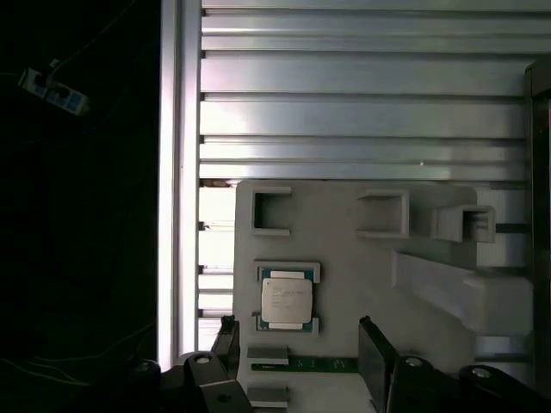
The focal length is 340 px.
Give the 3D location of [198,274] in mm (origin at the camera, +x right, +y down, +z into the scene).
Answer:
(-69, 56, 312)

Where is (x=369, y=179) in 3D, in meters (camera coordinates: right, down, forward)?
(0.088, -0.031, 0.313)

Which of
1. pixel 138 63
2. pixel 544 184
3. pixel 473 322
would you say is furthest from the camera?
pixel 138 63

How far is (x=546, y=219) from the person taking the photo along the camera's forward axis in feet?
0.955

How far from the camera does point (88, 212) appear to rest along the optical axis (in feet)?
3.691

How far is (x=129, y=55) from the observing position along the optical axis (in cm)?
112.5

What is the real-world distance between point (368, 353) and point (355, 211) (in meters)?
0.184

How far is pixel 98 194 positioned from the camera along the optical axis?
3.690 feet

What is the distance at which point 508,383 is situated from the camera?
0.325 feet

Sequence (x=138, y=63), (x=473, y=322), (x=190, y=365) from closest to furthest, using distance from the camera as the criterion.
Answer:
(x=190, y=365)
(x=473, y=322)
(x=138, y=63)

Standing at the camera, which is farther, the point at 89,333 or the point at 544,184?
the point at 89,333

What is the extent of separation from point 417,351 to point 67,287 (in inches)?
46.02

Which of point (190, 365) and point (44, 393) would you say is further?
point (44, 393)

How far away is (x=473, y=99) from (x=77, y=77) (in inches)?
47.97

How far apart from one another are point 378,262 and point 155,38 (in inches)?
44.94

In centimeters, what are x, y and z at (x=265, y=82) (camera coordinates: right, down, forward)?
(-0.8, -12.1, 31.4)

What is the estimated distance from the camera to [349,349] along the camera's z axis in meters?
0.302

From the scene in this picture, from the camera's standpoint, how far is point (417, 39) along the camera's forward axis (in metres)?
0.312

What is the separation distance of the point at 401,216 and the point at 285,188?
95 mm

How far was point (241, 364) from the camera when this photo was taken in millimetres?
301

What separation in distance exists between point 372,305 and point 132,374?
24.7 cm

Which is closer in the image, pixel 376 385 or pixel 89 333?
pixel 376 385

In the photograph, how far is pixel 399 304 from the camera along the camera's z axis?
30.3cm
